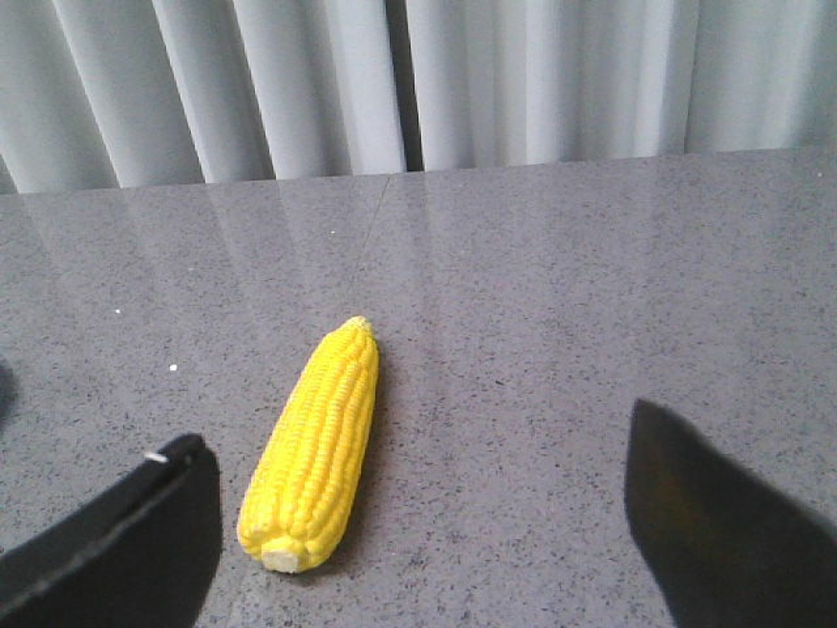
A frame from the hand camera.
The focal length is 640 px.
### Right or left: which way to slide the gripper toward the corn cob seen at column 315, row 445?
Left, no doubt.

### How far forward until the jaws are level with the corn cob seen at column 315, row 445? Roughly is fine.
The corn cob seen at column 315, row 445: 7 inches.

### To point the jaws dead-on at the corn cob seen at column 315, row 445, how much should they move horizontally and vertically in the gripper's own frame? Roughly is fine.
It's 2 inches to the left and 4 inches down in the gripper's frame.

